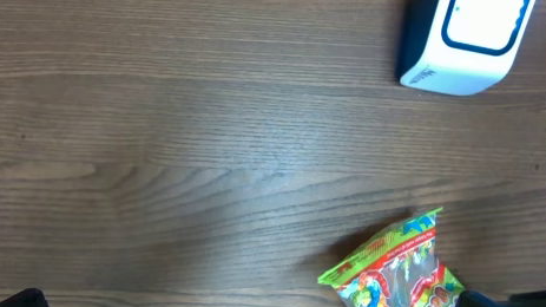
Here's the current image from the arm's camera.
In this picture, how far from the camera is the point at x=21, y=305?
7.6 cm.
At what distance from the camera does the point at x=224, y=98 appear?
39.2 cm.
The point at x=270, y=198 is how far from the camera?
39.2 cm.
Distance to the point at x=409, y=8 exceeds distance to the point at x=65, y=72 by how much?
7.2 cm.
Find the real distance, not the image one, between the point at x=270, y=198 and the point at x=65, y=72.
23.9 cm.
